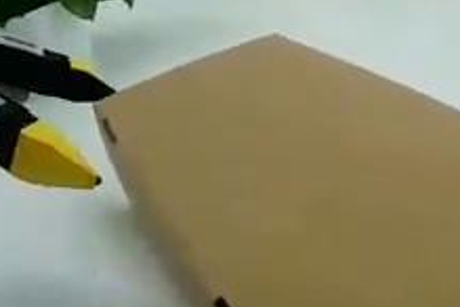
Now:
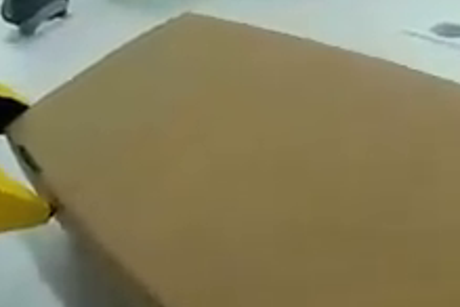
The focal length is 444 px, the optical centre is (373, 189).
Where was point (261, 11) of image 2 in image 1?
hidden
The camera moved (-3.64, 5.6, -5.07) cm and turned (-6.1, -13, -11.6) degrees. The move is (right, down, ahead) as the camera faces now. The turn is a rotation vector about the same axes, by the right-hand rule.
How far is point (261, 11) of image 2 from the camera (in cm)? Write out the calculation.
In image 1: hidden, so can't triangulate
Depth by eye ≈ 52.1 cm
